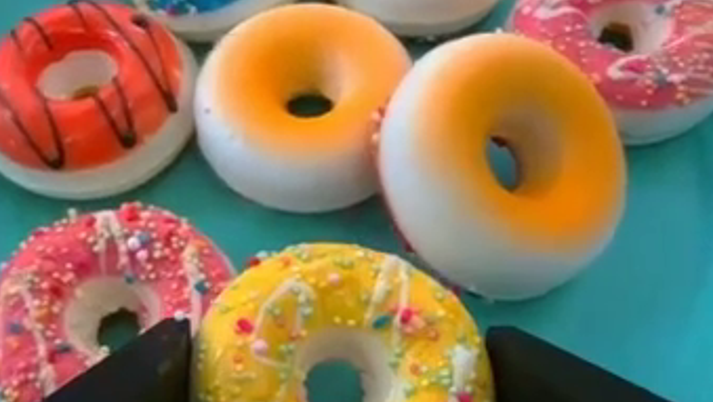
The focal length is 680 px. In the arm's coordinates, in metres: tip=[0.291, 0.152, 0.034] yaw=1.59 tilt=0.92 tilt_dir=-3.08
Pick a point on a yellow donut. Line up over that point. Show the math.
Yellow donut: at (236, 400)
Where the gripper would land: (349, 352)
Error right in the image ≈ -0.015 m
Error up in the image ≈ -0.013 m
Image right, in the arm's axes = (cos(yaw), sin(yaw)) = (cos(1.59), sin(1.59)) = (-0.019, 1.000)
Image up, in the arm's axes = (-sin(yaw), cos(yaw)) = (-1.000, -0.019)
Move = error right * image right + error up * image up = -0.015 * (-0.019, 1.000) + (-0.013) * (-1.000, -0.019) = (0.013, -0.015) m
Target = tip + move = (0.291, 0.152) + (0.013, -0.015) = (0.304, 0.137) m
Distance to move = sqrt(0.013^2 + (-0.015)^2) = 0.01985 m
Lined up to begin with (within 0.02 m)? 0.01985 < 0.02, so yes
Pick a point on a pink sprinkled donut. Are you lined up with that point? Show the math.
Pink sprinkled donut: at (91, 304)
Where the gripper would land: (349, 352)
Error right in the image ≈ -0.045 m
Error up in the image ≈ 0.013 m
Image right, in the arm's axes = (cos(yaw), sin(yaw)) = (cos(1.59), sin(1.59)) = (-0.019, 1.000)
Image up, in the arm's axes = (-sin(yaw), cos(yaw)) = (-1.000, -0.019)
Move = error right * image right + error up * image up = -0.045 * (-0.019, 1.000) + 0.013 * (-1.000, -0.019) = (-0.012, -0.045) m
Target = tip + move = (0.291, 0.152) + (-0.012, -0.045) = (0.279, 0.107) m
Distance to move = sqrt((-0.012)^2 + (-0.045)^2) = 0.047 m
Lined up (within 0.02 m)? 0.047 >= 0.02, so no
